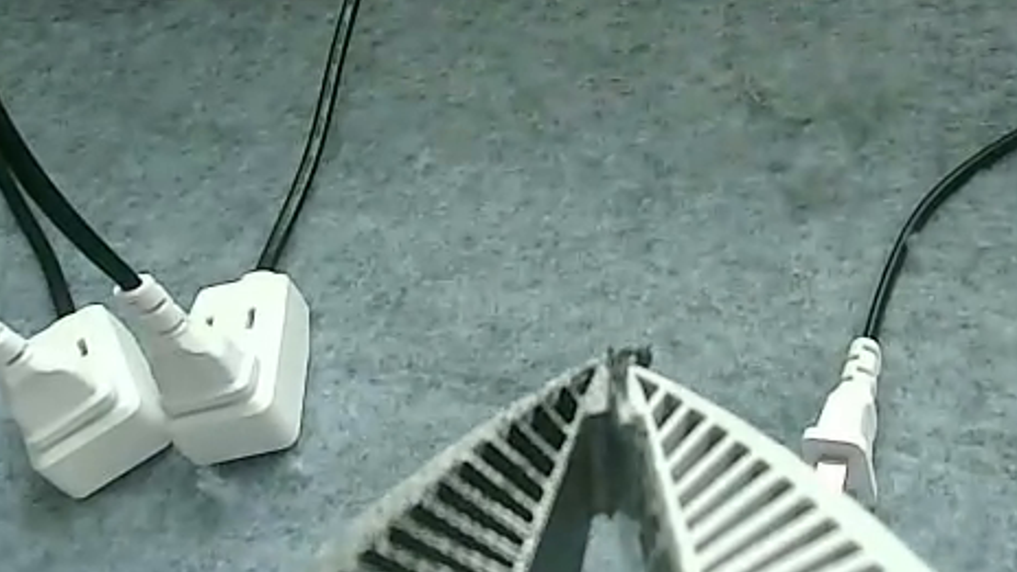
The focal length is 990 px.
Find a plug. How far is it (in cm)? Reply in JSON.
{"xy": [231, 360], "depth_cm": 24.3}
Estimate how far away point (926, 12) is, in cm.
33.3
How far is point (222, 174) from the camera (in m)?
0.335
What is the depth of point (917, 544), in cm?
21.9
